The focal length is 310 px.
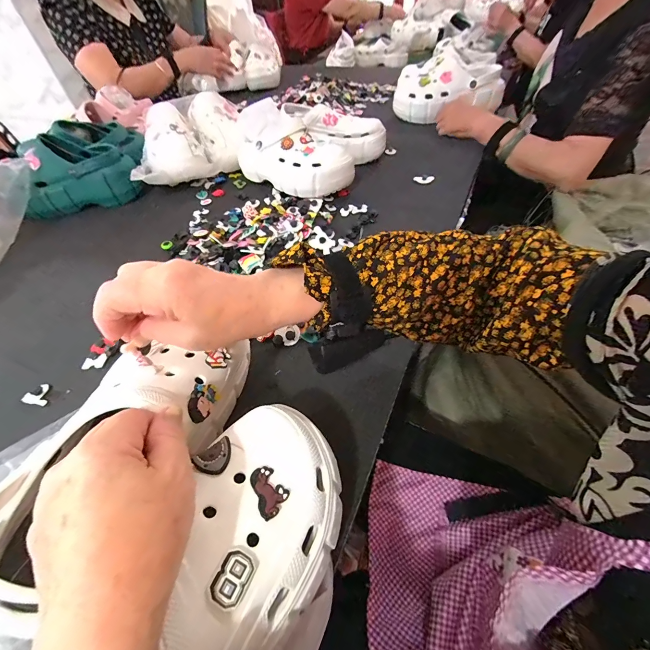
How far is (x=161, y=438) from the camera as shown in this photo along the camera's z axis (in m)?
0.179

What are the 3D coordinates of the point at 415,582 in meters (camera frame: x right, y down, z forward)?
(0.124, 0.350, 0.426)

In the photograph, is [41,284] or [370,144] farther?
[370,144]

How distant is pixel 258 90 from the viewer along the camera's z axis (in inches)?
46.12

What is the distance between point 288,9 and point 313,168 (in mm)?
2318

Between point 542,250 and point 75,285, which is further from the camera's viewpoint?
point 75,285

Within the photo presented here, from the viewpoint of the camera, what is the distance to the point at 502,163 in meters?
0.691

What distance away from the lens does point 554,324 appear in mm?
223

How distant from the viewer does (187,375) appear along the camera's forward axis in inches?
9.89

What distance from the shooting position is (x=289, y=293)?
0.249 meters

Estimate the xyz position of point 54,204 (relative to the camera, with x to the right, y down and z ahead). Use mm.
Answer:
(-527, -235, 606)

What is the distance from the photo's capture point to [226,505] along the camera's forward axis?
0.192 m

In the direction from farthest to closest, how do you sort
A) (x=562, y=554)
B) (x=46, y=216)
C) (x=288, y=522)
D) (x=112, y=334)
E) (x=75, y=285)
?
(x=46, y=216) > (x=75, y=285) > (x=562, y=554) > (x=112, y=334) > (x=288, y=522)

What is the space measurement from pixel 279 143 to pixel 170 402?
1.736ft

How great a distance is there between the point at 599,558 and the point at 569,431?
39.4 cm

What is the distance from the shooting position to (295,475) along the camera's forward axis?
21.0 cm

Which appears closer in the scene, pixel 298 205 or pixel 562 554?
pixel 562 554

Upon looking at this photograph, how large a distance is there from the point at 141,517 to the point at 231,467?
2.94 inches

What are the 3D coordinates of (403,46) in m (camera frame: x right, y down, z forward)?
(0.470, -1.665, 1.856)

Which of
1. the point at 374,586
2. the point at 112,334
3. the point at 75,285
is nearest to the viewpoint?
the point at 112,334

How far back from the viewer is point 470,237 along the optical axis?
0.268m

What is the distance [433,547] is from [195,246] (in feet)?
1.894

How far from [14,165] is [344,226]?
24.35 inches
